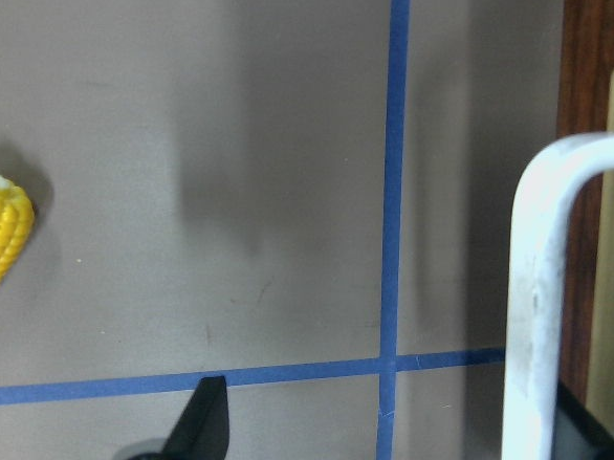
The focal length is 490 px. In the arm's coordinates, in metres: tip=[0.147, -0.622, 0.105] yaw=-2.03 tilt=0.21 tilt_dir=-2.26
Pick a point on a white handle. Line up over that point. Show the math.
White handle: pixel (541, 271)
Spot straight below the gripper: (317, 285)
Gap right in the image ≈ 0.042 m
Gap up in the image ≈ 0.043 m
Image right, in the arm's axes = (cos(yaw), sin(yaw)) = (cos(-2.03), sin(-2.03)) = (-0.443, -0.896)
Image up, in the arm's axes = (-sin(yaw), cos(yaw)) = (0.896, -0.443)
Move = gap right × image right + gap up × image up = 0.042 × (-0.443, -0.896) + 0.043 × (0.896, -0.443) = (0.020, -0.057) m
Target = tip + move = (0.147, -0.622) + (0.020, -0.057) = (0.167, -0.679) m
Length of the move = √(0.020² + (-0.057)²) = 0.060 m
Lined up before moving (within 0.02 m)? 0.060 ≥ 0.02, so no
